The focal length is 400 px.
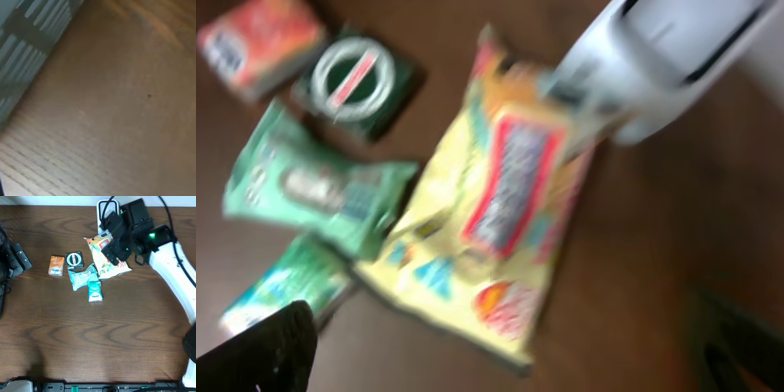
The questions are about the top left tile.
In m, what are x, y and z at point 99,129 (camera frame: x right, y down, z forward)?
(0.003, 0.028, 0.379)

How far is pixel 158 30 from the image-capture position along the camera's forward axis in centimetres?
37.6

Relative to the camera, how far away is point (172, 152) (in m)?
0.37

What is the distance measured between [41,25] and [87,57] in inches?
5.88

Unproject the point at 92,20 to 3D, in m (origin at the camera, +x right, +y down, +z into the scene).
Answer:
(-0.004, -0.073, 0.381)

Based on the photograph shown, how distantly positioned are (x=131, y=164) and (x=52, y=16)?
0.18 metres

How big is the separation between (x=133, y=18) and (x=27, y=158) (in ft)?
0.51

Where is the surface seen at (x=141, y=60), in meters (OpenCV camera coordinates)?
(0.041, -0.035, 0.377)

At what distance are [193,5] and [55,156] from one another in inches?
7.37

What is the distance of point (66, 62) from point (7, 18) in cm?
27.0

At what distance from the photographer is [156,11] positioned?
0.38m

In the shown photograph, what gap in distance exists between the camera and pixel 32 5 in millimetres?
188

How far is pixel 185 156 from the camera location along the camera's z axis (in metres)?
0.37

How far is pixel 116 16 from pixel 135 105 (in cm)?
8.5

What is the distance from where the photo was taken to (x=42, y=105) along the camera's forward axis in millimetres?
382

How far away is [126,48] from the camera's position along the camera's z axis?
37.8 cm

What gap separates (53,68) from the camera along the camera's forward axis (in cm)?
38.2

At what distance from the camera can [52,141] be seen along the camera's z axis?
1.252 ft
